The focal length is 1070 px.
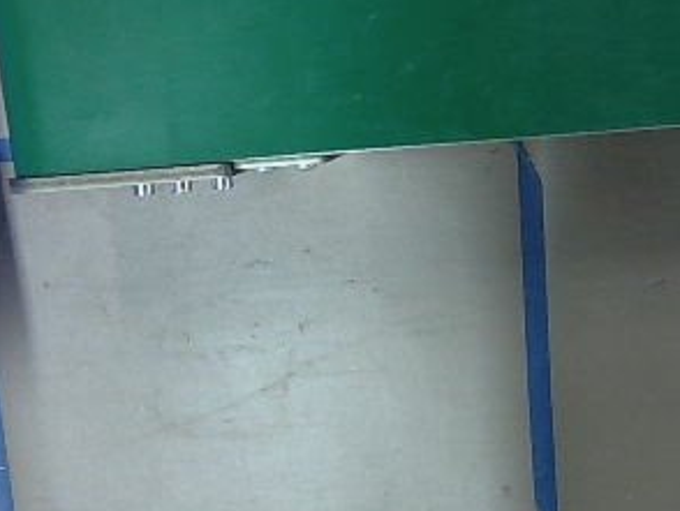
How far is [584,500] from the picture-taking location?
46.0 centimetres

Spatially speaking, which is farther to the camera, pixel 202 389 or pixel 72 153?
pixel 202 389

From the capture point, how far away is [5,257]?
47.3 centimetres

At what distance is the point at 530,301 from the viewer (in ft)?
1.47

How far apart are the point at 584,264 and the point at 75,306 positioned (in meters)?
0.22

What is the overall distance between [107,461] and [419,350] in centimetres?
14.5

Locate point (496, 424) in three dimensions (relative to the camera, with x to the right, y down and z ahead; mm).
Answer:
(68, 73, 459)

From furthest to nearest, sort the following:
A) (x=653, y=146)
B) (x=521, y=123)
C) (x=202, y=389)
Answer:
(x=202, y=389)
(x=653, y=146)
(x=521, y=123)

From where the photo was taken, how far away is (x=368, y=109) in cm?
37.4

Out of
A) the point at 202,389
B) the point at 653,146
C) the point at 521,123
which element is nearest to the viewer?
the point at 521,123

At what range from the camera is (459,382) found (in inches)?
18.04

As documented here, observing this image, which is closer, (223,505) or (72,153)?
(72,153)

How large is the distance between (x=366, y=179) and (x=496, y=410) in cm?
11.4

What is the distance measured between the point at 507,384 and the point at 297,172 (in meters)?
0.13

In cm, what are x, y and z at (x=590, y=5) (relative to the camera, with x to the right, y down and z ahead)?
(8.6, -8.6, 36.0)

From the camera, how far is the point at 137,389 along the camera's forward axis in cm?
47.6

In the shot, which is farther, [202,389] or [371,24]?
[202,389]

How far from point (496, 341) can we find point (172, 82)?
0.17m

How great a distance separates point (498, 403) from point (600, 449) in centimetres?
4.9

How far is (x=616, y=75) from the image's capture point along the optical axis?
1.187ft

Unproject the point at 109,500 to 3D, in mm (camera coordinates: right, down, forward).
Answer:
(-100, 108, 486)

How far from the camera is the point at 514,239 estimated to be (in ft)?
1.46

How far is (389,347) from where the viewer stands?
459mm
